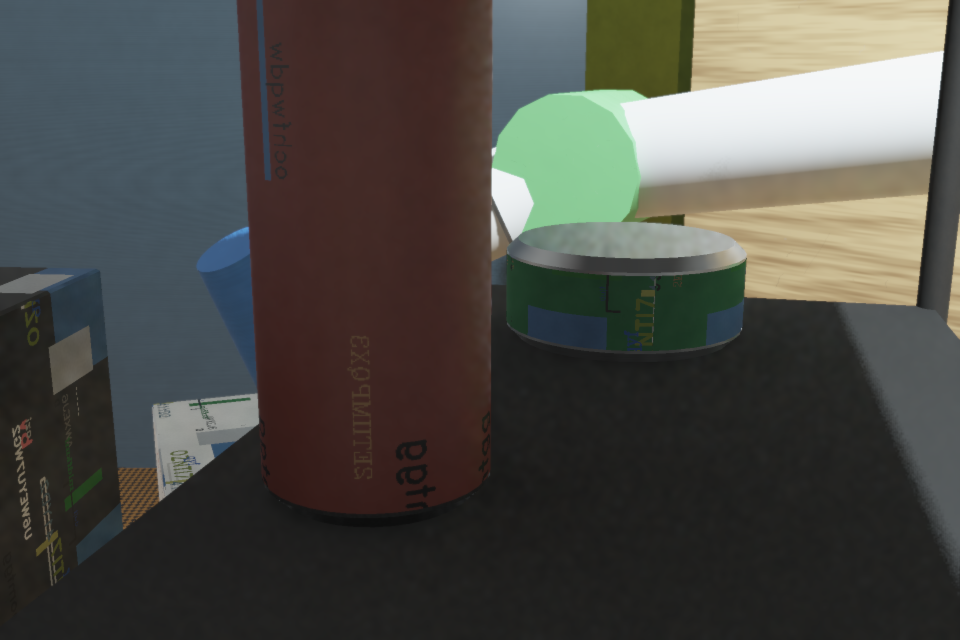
distance the spot at (x=313, y=541) and the spot at (x=470, y=327)
[mm]
Answer: 55
distance camera the spot at (x=633, y=504)
[mm]
Answer: 235
If I'm looking through this camera, how far away is the can at (x=625, y=290)? [mm]
Answer: 335
